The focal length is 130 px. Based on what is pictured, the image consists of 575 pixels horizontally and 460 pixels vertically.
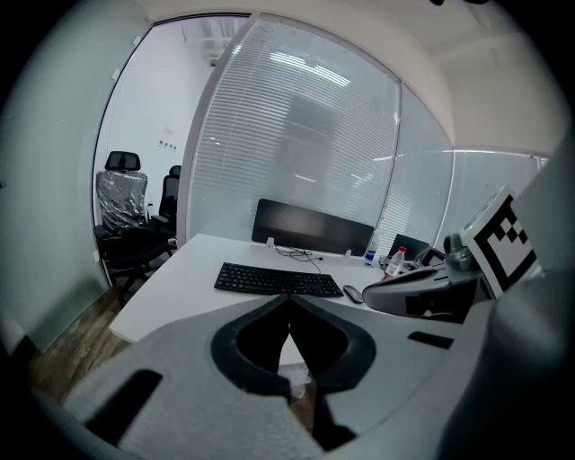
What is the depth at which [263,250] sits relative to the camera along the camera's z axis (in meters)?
0.69

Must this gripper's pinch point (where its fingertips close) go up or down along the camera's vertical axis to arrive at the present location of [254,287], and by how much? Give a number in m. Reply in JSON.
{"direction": "down", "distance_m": 0.123}

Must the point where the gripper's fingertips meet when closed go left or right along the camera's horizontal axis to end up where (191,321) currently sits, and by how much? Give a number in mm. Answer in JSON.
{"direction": "left", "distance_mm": 60}

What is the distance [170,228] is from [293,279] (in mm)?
1471

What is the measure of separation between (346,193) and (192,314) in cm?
90.1

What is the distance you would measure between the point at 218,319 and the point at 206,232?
2.459 ft

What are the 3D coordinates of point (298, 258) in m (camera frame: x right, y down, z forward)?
(0.063, 0.152, 0.703)

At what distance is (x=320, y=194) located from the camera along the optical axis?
0.76 metres

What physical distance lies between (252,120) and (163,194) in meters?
1.69

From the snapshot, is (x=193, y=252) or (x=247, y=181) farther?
(x=247, y=181)

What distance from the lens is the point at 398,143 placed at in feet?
2.47

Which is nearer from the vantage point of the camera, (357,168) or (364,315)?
(364,315)

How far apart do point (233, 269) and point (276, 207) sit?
377 mm

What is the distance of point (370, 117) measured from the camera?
0.67 m

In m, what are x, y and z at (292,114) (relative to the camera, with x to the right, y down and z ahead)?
(0.030, -0.627, 0.605)

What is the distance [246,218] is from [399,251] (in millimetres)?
782

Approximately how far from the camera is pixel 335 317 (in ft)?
0.22

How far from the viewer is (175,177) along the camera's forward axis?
4.578 ft

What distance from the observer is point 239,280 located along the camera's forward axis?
1.300 feet

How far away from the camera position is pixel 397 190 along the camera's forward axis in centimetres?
85.5

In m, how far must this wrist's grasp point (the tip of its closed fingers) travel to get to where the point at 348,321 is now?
0.06

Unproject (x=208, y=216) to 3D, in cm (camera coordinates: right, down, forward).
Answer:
(-42.1, -7.3, 67.0)

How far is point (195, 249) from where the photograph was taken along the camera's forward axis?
0.52 meters

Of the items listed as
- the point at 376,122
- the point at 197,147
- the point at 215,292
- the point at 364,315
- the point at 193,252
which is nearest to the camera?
the point at 364,315

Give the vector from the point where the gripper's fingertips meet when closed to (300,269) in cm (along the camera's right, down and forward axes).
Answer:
(5.4, 12.6, 48.9)

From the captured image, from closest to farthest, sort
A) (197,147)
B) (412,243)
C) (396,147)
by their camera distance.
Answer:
(197,147), (396,147), (412,243)

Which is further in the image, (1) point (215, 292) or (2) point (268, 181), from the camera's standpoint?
(2) point (268, 181)
